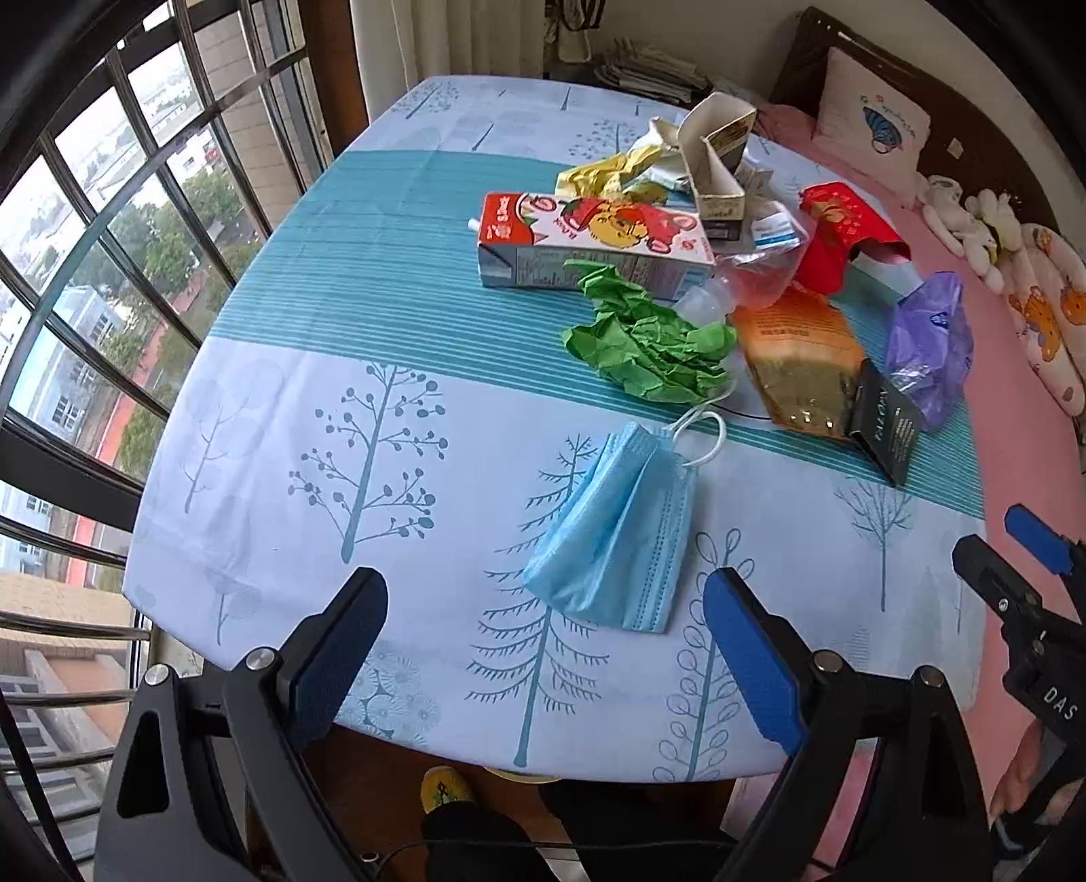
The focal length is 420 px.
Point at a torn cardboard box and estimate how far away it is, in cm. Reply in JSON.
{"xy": [713, 157], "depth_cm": 18.2}
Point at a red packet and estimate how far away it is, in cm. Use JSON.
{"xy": [842, 231], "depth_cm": 21.6}
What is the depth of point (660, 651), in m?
0.177
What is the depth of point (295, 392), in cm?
20.8
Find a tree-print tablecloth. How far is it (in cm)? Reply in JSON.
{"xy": [326, 435], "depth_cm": 20.1}
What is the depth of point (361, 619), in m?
0.097
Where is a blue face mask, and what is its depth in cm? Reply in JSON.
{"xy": [615, 537], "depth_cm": 16.9}
